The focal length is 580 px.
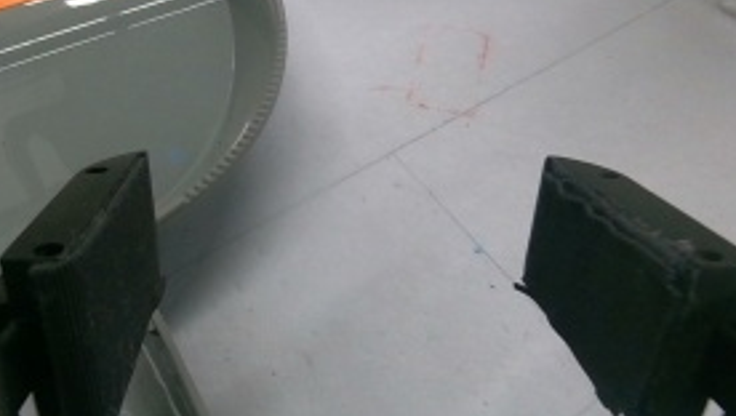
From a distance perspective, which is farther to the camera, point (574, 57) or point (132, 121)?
point (574, 57)

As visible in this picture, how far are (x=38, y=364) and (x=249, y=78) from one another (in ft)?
0.426

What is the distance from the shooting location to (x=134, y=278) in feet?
0.304

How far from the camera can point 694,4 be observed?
244 millimetres

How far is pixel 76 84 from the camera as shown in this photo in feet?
0.634

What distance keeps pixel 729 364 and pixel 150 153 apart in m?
0.159

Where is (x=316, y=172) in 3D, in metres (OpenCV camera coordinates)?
(-0.017, -0.011, 0.184)

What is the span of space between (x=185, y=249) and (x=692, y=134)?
170 millimetres

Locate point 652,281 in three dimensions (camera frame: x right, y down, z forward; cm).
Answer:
(3.8, 1.0, 8.2)

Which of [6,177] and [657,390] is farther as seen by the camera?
[6,177]

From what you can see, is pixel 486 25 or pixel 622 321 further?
pixel 486 25

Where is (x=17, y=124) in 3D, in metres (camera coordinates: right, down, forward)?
(-0.116, -0.028, 0.182)

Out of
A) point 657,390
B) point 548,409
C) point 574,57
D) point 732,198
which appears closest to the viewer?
point 657,390

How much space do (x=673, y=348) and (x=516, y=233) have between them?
0.098 metres

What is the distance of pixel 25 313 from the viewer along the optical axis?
0.232 ft

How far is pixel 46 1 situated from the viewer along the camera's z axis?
0.692 ft

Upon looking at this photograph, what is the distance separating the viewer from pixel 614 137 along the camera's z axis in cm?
20.4

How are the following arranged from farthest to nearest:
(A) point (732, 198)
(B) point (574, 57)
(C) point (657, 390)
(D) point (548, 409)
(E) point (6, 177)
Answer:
(B) point (574, 57) > (A) point (732, 198) > (E) point (6, 177) > (D) point (548, 409) > (C) point (657, 390)

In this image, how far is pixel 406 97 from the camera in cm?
20.6

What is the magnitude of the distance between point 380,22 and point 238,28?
0.053 m

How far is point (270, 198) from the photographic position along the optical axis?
6.96 inches

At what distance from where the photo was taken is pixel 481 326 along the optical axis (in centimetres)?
16.0
